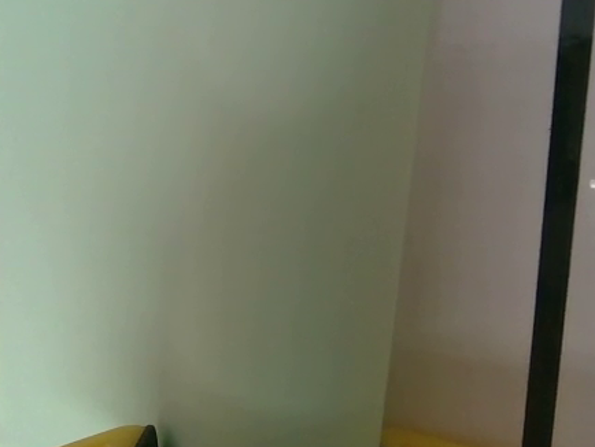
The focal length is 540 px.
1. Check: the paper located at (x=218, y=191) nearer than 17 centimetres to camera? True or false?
true
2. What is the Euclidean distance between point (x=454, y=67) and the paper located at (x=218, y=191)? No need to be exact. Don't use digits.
four centimetres
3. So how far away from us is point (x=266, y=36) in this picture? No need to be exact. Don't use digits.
eight centimetres
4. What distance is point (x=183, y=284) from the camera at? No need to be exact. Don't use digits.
nine centimetres
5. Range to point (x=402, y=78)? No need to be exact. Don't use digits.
eight centimetres
